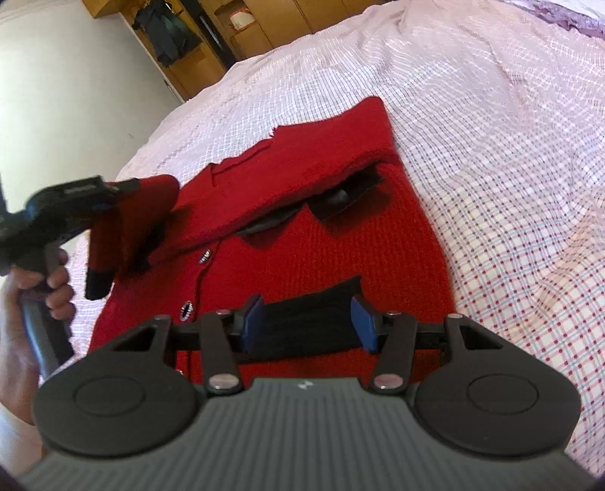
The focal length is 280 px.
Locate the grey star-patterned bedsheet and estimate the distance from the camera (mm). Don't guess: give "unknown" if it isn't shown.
unknown
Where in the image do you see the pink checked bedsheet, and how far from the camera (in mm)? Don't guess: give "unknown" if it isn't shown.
(492, 132), 216mm
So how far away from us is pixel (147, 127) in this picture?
Around 2298mm
